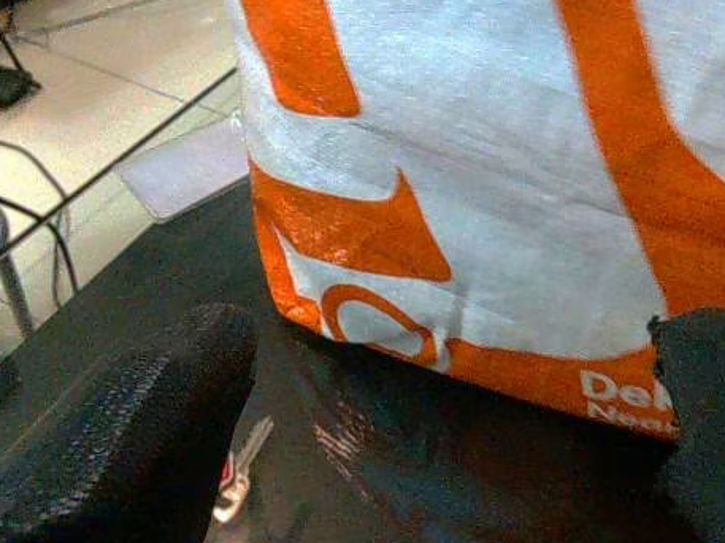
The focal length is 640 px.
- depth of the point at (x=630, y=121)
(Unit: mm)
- around 159 mm
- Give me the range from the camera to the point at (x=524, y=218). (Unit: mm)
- around 195 mm
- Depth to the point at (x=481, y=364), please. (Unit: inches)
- around 10.2 in
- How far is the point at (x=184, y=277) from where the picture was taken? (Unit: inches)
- around 13.6 in
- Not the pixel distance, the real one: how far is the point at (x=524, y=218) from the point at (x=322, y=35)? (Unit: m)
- around 0.084 m
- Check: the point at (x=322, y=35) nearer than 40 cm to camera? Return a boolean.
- true
